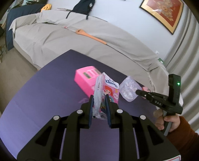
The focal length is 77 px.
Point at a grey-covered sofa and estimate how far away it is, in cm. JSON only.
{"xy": [74, 41], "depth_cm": 61.5}
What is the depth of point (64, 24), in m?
0.86
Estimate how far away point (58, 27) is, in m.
0.76
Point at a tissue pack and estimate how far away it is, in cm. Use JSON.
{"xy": [109, 89], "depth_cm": 15.6}
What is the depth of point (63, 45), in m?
0.52
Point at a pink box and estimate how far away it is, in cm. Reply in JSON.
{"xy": [84, 79], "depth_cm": 21.0}
